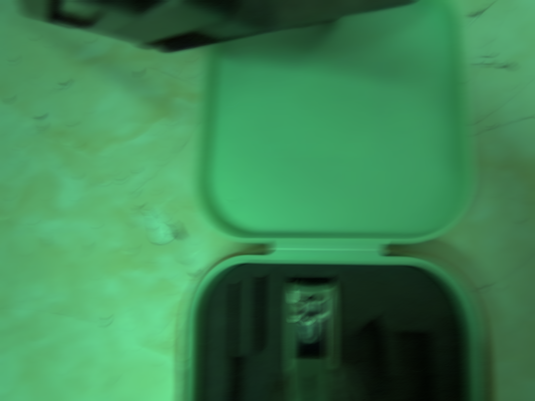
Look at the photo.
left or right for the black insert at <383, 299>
right

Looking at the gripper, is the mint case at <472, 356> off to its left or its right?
right

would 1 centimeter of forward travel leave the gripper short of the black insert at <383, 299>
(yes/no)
yes

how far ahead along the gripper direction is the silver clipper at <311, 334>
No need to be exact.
2 centimeters

